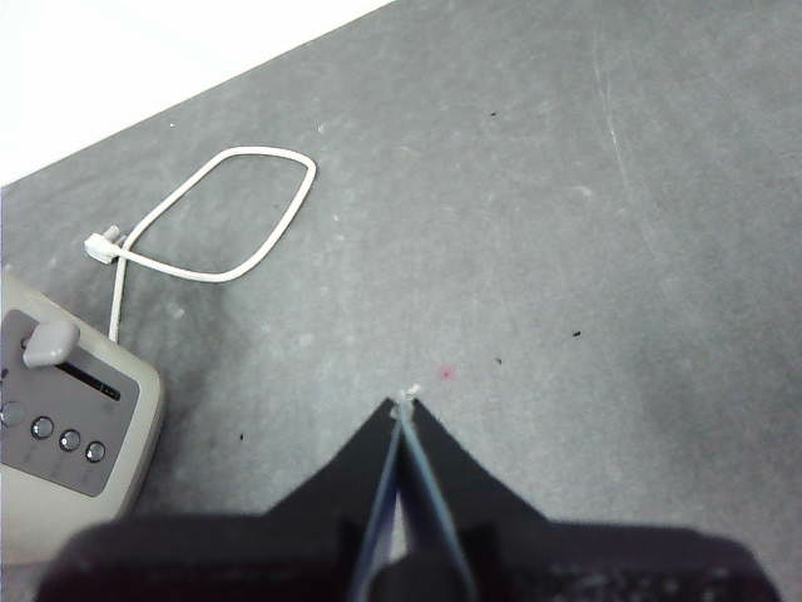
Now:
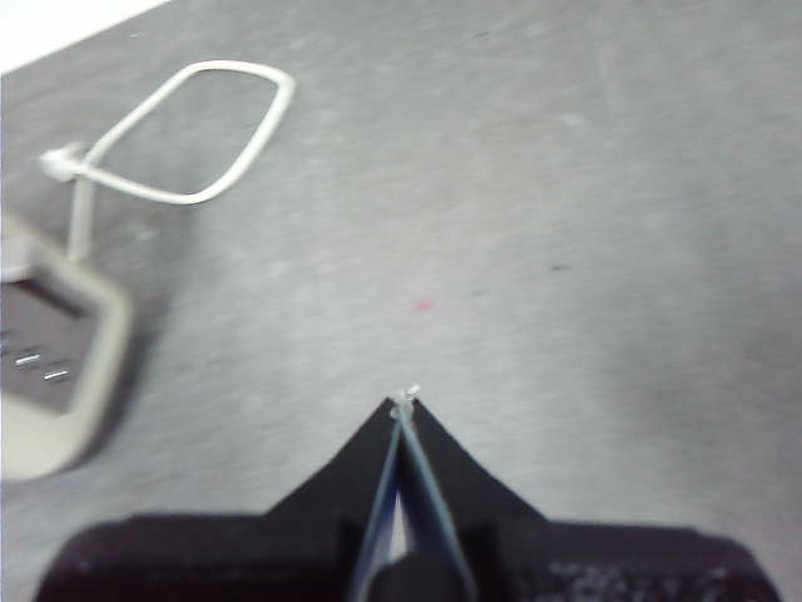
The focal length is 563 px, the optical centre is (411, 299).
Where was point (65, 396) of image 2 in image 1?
[103, 476]
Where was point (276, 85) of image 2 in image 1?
[305, 167]
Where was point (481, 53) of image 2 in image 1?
[493, 131]
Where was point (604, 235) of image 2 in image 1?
[620, 300]
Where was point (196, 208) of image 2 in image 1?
[226, 286]
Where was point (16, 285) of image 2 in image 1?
[59, 367]
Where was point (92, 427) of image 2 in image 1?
[126, 503]
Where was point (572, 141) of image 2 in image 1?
[583, 210]
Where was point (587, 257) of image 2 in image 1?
[604, 323]
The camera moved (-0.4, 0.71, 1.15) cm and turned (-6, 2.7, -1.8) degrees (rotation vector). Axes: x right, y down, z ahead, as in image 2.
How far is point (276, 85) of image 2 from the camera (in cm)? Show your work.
In image 1: (305, 167)
Lens distortion: small
With the camera's turn undone = (305, 167) rotated by (6, -2.7, 1.8) degrees = (279, 97)
Parallax in y = 97 - 85 = 12 px
Pixels from centre = 97 - 299 = -202 px
Depth = (focal length · move down - pixels from centre · move ahead) / parallax = (563 · 0.71 - (-202) · 1.15) / 12 = (399.73 - (-232.3)) / 12 = 632.03 / 12 = 52.7 cm
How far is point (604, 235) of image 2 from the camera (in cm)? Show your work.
In image 1: (620, 300)
Lens distortion: small
With the camera's turn undone = (620, 300) rotated by (6, -2.7, 1.8) degrees = (592, 247)
Parallax in x = 592 - 604 = -12 px
Pixels from centre = 592 - 411 = 181 px
Depth = (focal length · move right - pixels from centre · move ahead) / parallax = (563 · (-0.4) - 181 · 1.15) / (-12) = (-225.2 - 208.15) / (-12) = -433.35 / (-12) = 36.1 cm
